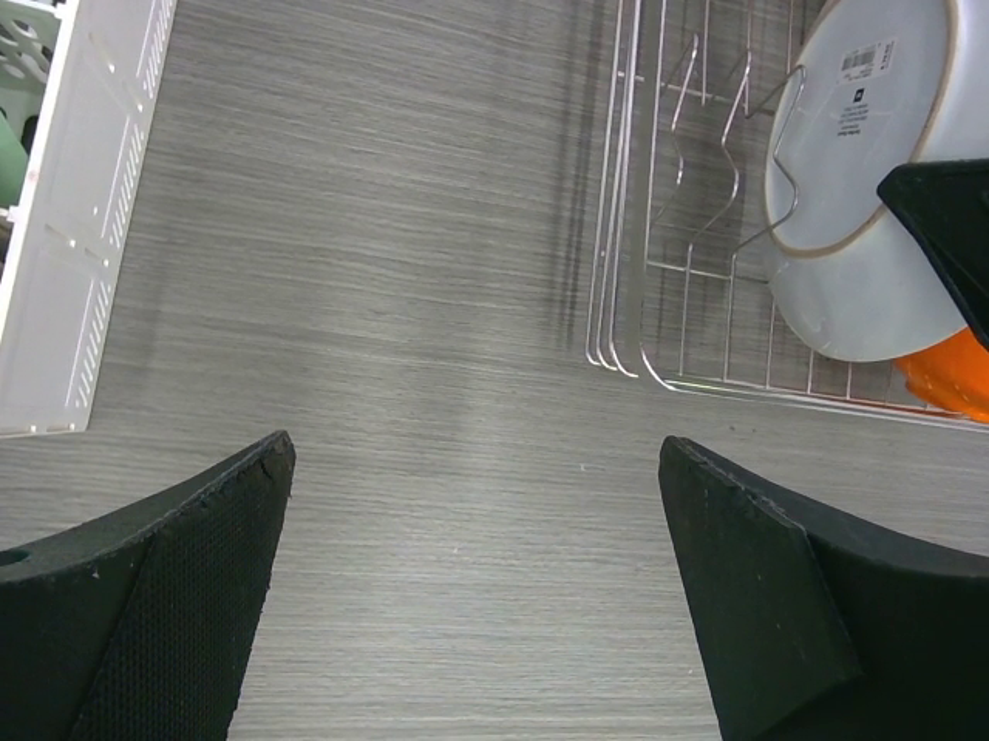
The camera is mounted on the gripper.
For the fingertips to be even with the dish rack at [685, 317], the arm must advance 186 mm.
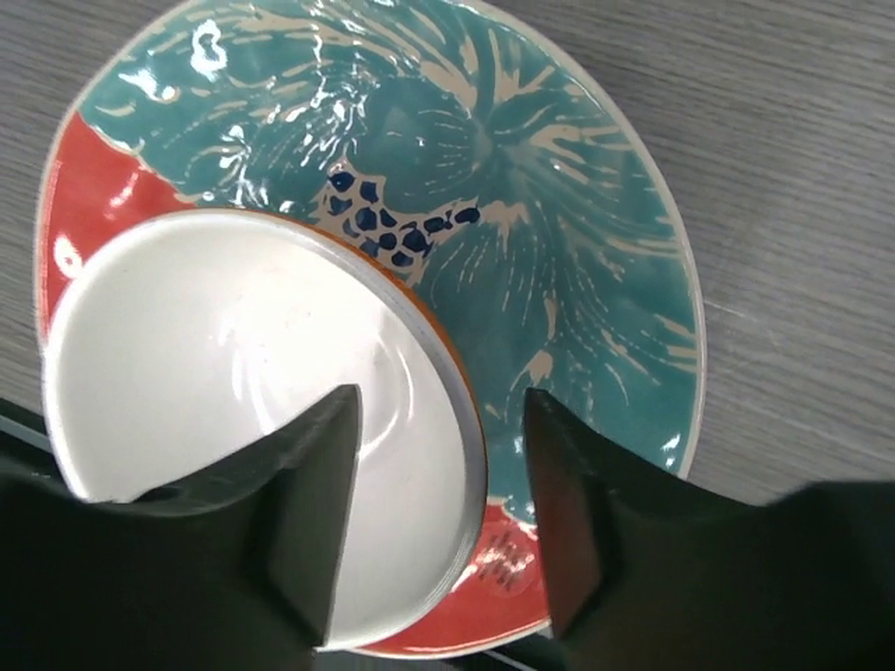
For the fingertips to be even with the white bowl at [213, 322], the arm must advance 22 mm.
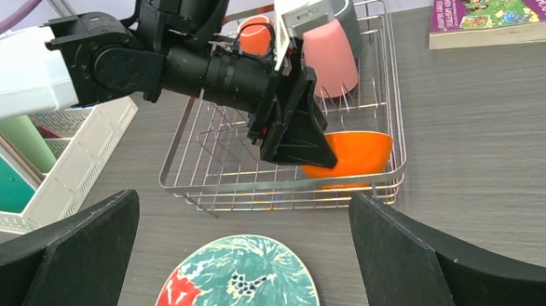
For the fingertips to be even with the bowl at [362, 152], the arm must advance 177 mm.
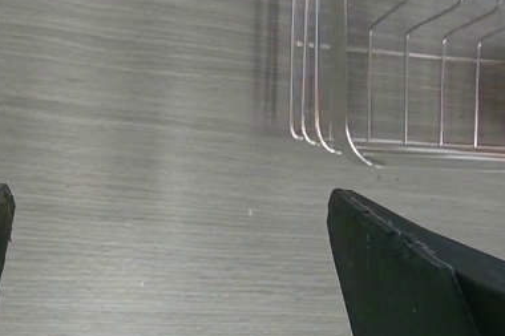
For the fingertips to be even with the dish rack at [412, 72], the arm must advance 206 mm.
